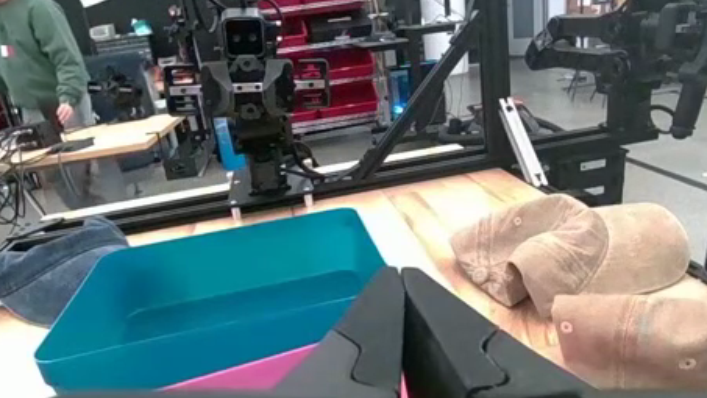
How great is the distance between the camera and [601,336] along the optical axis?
1.024ft

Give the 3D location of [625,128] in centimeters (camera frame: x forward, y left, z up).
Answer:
(82.2, -44.4, 11.5)

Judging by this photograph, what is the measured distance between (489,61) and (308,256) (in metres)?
0.435

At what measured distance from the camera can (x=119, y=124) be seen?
2.391 m

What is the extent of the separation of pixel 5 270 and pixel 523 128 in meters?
0.691

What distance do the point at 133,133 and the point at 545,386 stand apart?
89.10 inches

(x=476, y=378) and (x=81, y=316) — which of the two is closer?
(x=476, y=378)

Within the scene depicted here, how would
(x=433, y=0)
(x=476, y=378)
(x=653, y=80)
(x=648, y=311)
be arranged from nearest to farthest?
(x=476, y=378)
(x=648, y=311)
(x=653, y=80)
(x=433, y=0)

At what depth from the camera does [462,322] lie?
7.8cm

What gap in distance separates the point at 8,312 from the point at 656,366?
605 mm

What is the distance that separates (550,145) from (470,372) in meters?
0.796

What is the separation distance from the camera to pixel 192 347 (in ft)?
1.038

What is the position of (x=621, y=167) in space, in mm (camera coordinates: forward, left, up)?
(823, -440, 51)

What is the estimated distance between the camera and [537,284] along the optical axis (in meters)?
0.390

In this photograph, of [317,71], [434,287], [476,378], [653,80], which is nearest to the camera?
[476,378]

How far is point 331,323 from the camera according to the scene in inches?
13.10

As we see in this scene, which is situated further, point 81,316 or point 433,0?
point 433,0

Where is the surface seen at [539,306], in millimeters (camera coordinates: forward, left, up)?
(395, -146, -85)

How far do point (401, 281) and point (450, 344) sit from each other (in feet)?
0.086

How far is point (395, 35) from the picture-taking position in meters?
3.828

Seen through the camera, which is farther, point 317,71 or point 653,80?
point 653,80

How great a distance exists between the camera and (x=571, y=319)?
0.325 m

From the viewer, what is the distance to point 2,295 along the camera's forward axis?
55.7 centimetres
